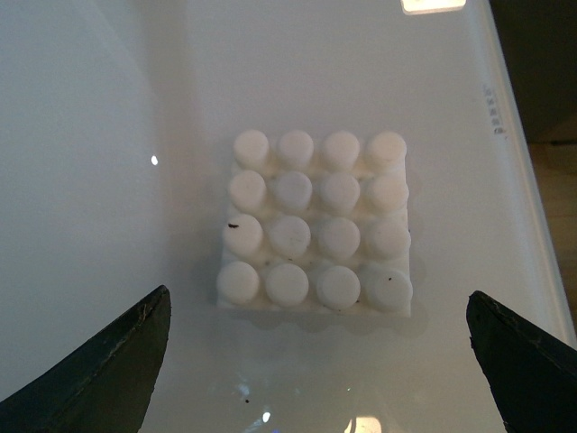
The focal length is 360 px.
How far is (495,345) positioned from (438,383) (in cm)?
16.4

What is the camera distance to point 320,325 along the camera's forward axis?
24.2 cm

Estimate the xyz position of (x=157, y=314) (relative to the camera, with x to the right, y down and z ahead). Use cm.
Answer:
(-3.3, 2.4, 9.0)

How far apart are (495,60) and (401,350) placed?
247mm

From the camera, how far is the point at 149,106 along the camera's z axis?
0.30 m

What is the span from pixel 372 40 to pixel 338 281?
0.22 metres

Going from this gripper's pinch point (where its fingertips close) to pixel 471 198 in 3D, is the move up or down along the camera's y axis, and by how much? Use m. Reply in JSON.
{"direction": "up", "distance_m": 0.039}

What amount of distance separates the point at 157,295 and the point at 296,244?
13.8 centimetres

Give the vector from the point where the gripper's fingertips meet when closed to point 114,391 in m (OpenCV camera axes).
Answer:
(-0.044, 0.013, -0.027)

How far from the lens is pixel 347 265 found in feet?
0.75

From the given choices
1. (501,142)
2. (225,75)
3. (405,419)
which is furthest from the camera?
(225,75)

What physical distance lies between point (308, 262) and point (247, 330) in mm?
65

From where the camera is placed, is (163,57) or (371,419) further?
(163,57)

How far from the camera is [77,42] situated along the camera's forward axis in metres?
0.33

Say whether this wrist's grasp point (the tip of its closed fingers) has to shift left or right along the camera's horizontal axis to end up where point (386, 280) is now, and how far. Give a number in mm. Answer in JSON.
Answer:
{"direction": "right", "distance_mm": 51}

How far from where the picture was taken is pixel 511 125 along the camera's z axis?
27.7cm

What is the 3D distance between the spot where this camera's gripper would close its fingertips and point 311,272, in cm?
12.8

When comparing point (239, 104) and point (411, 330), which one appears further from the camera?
point (239, 104)

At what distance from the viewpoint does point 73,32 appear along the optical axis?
0.34m

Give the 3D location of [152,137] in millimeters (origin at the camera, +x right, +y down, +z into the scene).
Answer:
(-112, -69, 296)

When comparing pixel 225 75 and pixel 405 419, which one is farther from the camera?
pixel 225 75

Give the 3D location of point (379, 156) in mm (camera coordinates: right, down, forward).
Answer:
(60, -43, 238)

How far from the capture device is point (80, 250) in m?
0.27

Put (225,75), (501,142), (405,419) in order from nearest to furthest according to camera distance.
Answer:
(405,419), (501,142), (225,75)

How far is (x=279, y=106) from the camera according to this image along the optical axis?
0.969 ft

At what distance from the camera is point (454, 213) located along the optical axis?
0.26 meters

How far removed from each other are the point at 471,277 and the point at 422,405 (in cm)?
9.0
